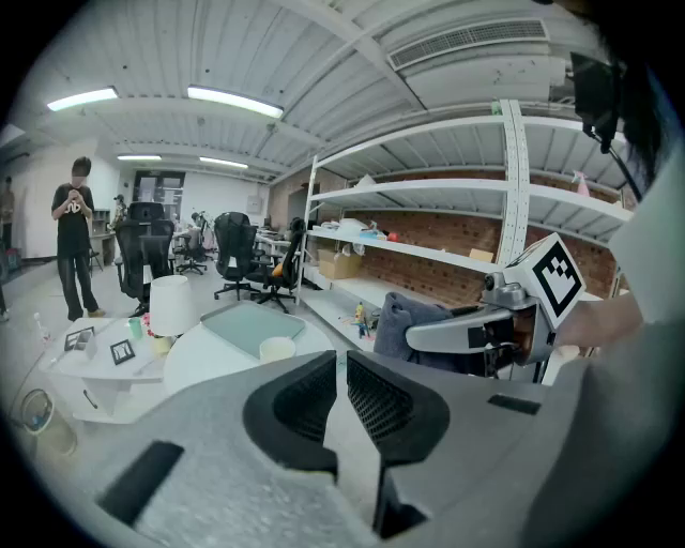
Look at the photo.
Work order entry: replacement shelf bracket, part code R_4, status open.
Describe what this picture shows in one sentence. A wide-angle view from a gripper shows a bright workspace with office chairs, white tables, metal shelving, a person standing at the left, and another gripper holding a dark grey cloth.
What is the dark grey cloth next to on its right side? A metallic gripper
Which one's further back, the spot at pixel [301, 168] or the spot near [277, 348]? Reply in plain English. Of the spot at pixel [301, 168] and the spot near [277, 348], the one sitting further away is the spot at pixel [301, 168].
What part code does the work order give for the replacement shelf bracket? The part code for the replacement shelf bracket is R_4.
How far off is the spot at pixel [261, 324] from whoever took this picture? I need it in metres. Reply in plain English. The spot at pixel [261, 324] appears at a camera distance of 0.5 metres.
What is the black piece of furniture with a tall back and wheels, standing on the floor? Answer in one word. Chair
